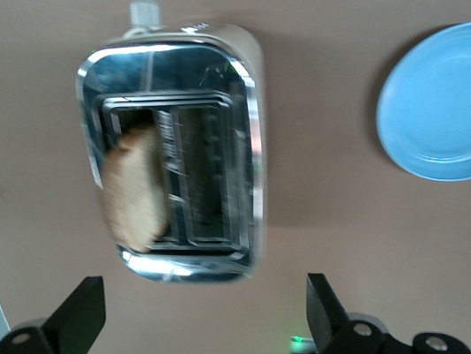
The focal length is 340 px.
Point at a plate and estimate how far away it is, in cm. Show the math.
Position in the image: (443, 104)
Endpoints: (442, 31), (442, 180)
Apparent size = 180 - 31 = 149 px
True size: about 19.1 cm
Distance = focal length * true size / apparent size = 340 * 19.1 / 149 = 43.6 cm
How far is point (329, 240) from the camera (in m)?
0.53
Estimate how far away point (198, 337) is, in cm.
65.3
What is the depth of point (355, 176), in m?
0.48
